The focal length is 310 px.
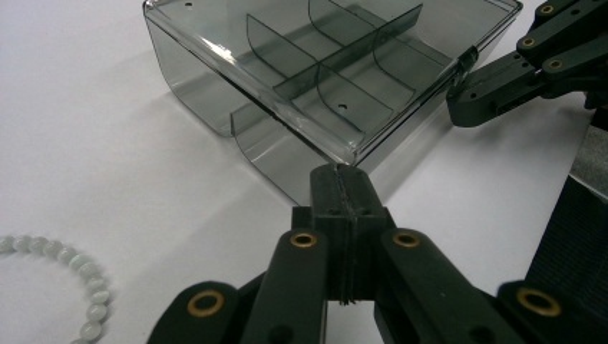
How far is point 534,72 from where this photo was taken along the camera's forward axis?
151 millimetres

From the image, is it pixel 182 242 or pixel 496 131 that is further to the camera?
pixel 496 131

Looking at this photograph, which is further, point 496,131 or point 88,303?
point 496,131

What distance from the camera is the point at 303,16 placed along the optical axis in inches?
9.02

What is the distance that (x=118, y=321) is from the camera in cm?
10.9

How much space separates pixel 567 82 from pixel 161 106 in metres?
0.203

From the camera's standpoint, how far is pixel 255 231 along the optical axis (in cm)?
13.6

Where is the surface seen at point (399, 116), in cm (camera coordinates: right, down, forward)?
(3.8, -2.2, 12.6)

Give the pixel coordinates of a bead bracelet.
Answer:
(68, 275)

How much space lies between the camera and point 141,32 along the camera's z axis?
0.675 ft

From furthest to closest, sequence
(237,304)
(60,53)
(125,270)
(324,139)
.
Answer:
(60,53)
(125,270)
(324,139)
(237,304)

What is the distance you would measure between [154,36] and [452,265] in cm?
15.8

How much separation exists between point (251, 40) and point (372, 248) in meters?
0.171

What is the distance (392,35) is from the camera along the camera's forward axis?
221 mm

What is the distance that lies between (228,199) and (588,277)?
0.266m

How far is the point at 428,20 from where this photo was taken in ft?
0.762

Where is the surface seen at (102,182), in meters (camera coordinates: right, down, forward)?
(-0.091, 0.005, 0.140)

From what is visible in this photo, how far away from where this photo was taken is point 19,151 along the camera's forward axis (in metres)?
0.143
